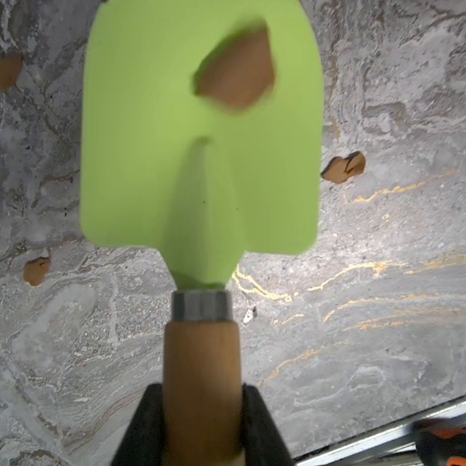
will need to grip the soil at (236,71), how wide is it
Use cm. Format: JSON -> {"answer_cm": 2.4}
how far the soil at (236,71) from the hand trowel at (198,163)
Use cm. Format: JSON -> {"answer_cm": 2.8}
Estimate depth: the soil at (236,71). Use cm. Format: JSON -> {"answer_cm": 9.1}
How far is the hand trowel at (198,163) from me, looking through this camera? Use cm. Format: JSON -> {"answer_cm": 9.2}
